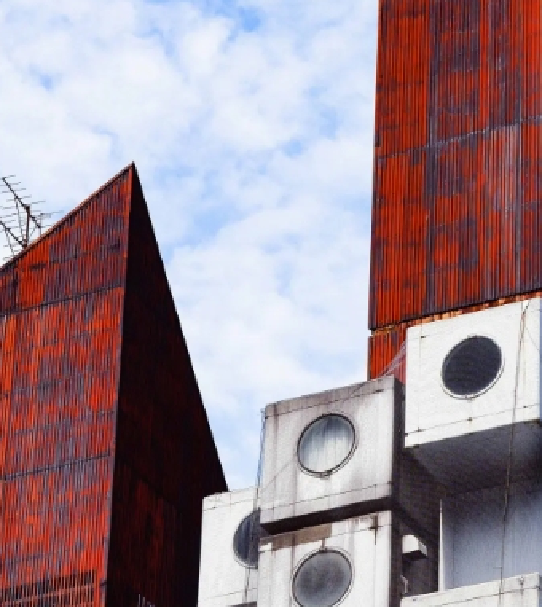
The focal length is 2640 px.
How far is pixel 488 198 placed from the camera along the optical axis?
3128 inches

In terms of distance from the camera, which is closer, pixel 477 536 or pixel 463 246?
pixel 477 536

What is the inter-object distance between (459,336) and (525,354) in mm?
1952

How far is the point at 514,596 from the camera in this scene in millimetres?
63422

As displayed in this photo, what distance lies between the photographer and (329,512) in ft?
223

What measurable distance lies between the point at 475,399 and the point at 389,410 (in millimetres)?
2959

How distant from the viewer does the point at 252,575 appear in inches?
2832

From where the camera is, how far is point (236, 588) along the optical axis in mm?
72366

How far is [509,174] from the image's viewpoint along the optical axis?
79515mm

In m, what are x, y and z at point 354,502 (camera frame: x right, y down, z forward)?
(2.14, 5.09, 67.41)

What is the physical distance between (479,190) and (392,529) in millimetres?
16128

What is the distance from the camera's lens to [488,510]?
67294 millimetres

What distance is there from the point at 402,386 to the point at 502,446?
4158mm

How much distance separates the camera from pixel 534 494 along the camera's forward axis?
219 feet

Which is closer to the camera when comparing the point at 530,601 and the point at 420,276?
the point at 530,601

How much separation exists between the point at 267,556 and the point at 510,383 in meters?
8.17

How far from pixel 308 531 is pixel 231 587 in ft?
16.5

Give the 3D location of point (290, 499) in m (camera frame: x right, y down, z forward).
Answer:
(0.52, 5.10, 68.63)

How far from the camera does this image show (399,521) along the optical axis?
67.5 m

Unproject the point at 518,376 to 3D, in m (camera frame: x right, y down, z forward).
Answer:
(6.18, 1.83, 65.70)
